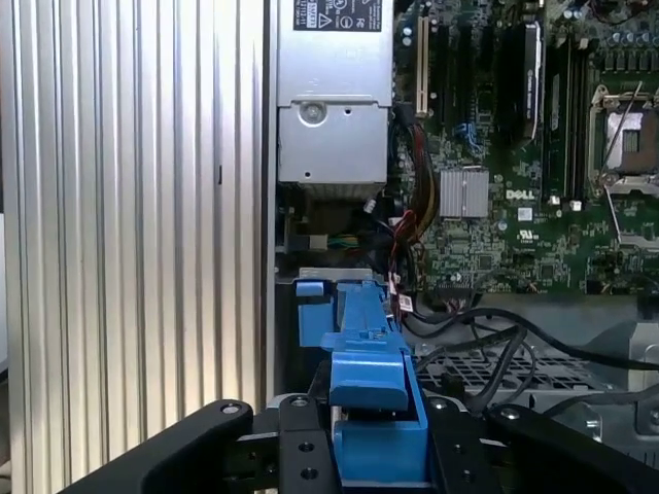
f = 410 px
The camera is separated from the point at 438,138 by 37.4 cm.
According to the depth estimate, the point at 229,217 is 40.3 cm from the camera.
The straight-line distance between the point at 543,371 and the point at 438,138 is 22.5 cm.
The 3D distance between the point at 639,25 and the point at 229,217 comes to 41.9 cm.
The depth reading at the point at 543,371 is 34.9 cm.
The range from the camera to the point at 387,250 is 33.2 cm.
